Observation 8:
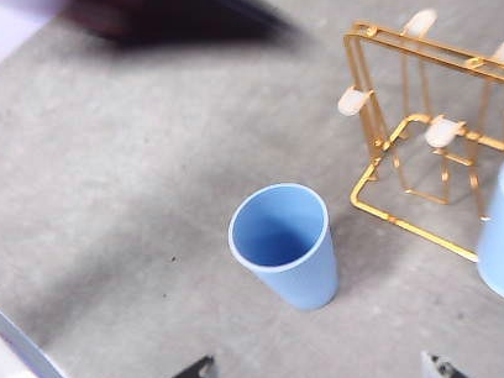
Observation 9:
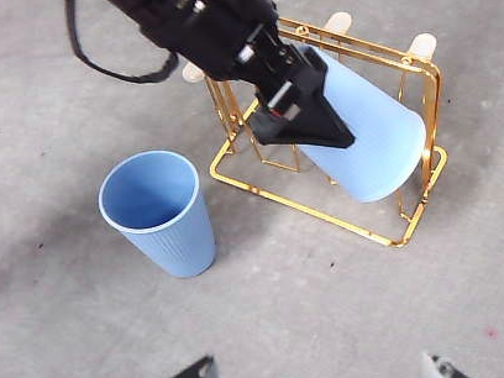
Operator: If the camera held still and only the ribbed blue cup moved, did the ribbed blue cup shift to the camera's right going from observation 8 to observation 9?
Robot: no
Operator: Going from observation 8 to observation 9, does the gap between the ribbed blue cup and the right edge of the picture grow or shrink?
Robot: grow
